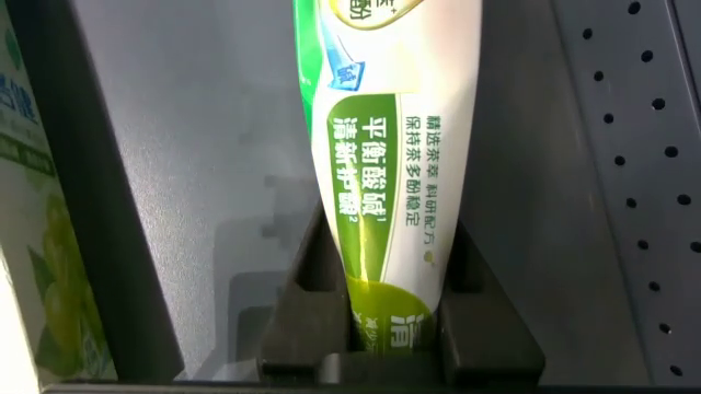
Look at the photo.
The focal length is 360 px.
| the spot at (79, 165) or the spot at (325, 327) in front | The spot at (325, 327) |
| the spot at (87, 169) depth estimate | 12.5 centimetres |
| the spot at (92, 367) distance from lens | 10.2 centimetres |
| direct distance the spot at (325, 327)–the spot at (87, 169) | 10.5 centimetres |
